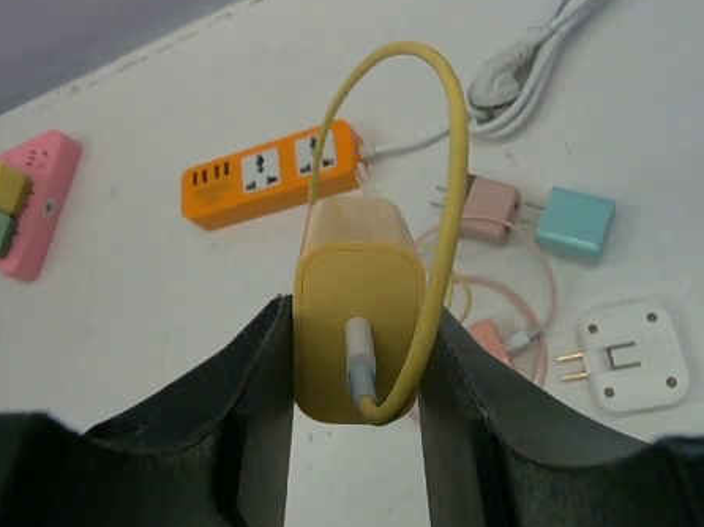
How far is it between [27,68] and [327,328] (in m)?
0.71

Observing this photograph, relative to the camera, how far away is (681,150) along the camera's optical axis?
0.42 metres

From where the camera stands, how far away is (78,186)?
0.62 m

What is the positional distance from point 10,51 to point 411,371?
2.341ft

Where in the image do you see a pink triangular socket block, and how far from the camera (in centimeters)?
(41, 209), 60.1 centimeters

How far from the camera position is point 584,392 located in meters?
0.40

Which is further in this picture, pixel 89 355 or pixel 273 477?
pixel 89 355

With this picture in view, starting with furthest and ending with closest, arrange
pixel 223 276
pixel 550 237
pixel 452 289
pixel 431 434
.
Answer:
pixel 223 276
pixel 452 289
pixel 550 237
pixel 431 434

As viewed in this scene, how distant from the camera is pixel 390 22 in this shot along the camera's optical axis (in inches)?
21.15

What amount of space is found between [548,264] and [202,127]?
343 mm

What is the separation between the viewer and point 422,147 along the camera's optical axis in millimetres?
491

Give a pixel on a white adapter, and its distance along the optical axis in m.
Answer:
(630,357), 0.379 m

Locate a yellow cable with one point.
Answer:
[458, 139]

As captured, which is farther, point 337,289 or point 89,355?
point 89,355

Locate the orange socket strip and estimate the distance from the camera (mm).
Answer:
[272, 172], 501 mm

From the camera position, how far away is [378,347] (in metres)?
0.13

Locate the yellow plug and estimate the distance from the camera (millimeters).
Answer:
(351, 272), 127 millimeters

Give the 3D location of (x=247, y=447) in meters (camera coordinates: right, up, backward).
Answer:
(-0.014, -0.024, -0.082)

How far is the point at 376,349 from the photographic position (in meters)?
0.13

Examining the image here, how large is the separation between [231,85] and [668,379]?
1.452 feet

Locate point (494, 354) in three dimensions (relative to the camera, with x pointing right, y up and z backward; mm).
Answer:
(93, -59, -404)

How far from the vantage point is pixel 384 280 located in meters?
0.13

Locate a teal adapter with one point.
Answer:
(580, 221)
